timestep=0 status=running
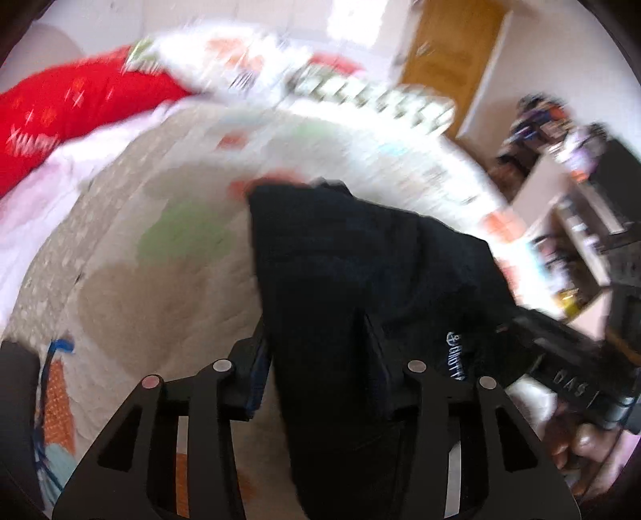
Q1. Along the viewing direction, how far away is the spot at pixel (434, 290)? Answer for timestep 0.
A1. 0.146 m

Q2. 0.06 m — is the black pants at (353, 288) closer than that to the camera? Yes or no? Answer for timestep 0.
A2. No

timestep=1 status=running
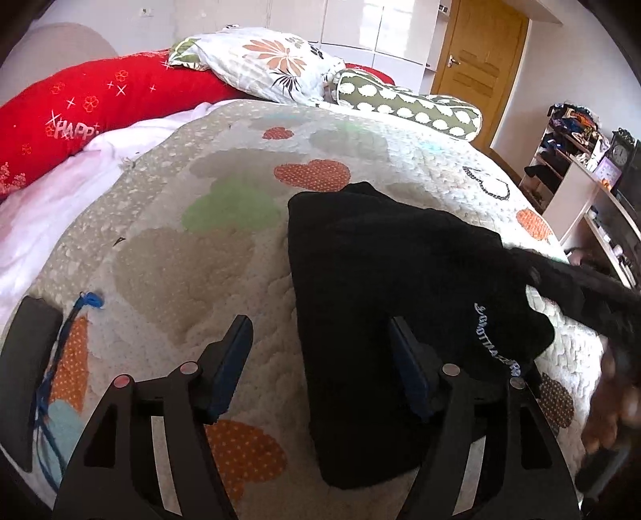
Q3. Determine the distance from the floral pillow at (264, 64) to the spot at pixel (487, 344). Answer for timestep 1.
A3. 0.634 m

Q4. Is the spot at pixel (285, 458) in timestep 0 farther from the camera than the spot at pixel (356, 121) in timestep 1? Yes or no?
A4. No

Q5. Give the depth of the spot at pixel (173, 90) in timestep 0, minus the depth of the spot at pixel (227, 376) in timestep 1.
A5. 0.323 m

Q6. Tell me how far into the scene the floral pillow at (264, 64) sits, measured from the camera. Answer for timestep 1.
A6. 0.425 m

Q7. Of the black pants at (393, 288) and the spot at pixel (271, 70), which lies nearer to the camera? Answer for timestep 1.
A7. The black pants at (393, 288)

